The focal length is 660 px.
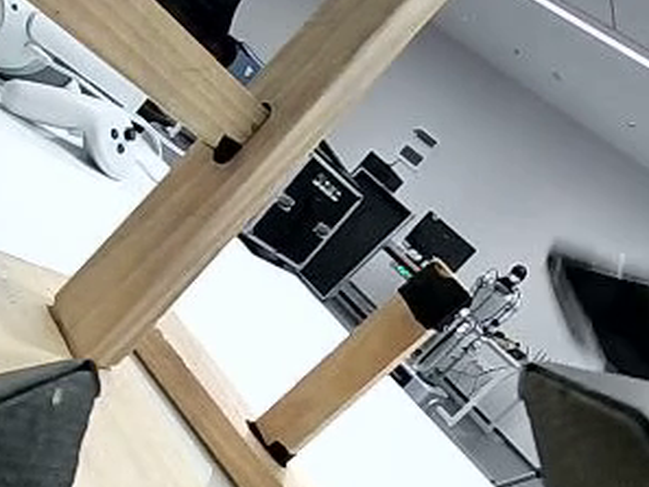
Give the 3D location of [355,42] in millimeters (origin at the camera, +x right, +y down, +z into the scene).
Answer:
(11, -75, 265)

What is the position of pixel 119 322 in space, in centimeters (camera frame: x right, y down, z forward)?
(-7.8, 3.0, 24.7)

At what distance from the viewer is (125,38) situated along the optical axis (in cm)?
20.9

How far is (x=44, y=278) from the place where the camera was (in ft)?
0.92

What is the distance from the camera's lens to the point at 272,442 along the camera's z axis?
307 millimetres

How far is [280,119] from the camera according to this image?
26.0cm

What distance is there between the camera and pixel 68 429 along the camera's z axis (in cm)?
8.4

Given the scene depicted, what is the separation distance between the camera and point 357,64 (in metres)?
0.26

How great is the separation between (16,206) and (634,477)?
398 mm

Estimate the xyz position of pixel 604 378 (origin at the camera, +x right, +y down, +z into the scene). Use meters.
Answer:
(0.035, 0.017, 0.083)

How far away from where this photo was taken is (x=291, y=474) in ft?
1.00

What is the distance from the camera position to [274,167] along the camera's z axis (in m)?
0.26

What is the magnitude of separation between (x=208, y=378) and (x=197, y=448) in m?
0.04

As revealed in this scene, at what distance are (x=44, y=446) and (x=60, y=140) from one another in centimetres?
57.7

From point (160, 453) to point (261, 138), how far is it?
0.406 feet

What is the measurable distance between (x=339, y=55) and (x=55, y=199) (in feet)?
0.90

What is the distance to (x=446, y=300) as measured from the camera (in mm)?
299

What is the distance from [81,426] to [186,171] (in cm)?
18.3
